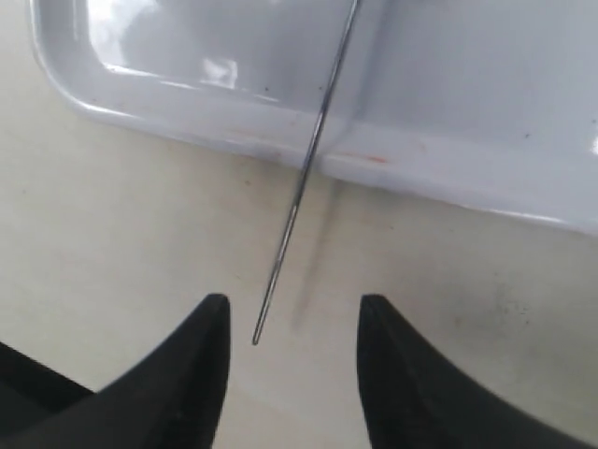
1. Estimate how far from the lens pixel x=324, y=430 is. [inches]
Estimated at 7.4 inches.
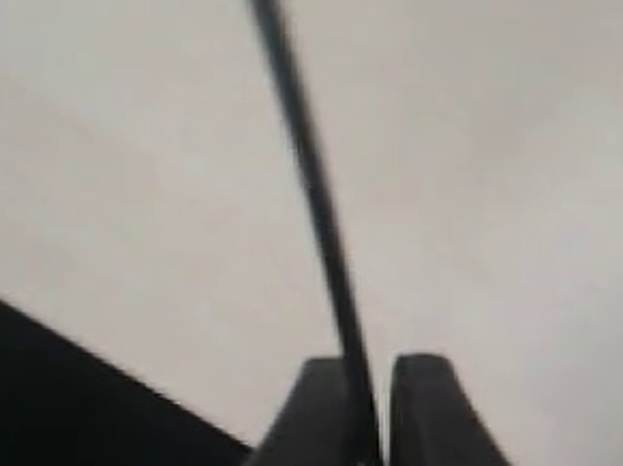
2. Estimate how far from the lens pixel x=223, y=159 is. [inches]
Estimated at 6.8 inches.
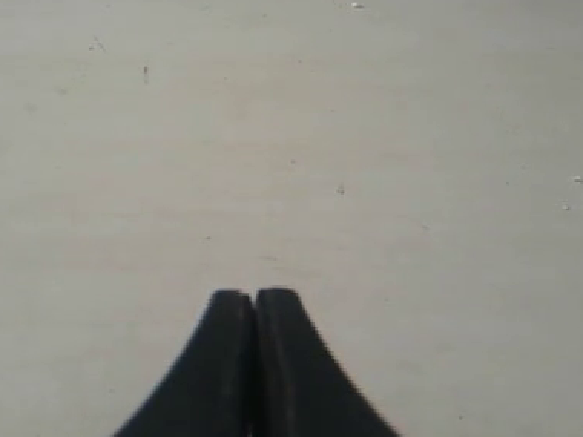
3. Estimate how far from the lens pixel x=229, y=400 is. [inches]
Estimated at 3.4 inches.
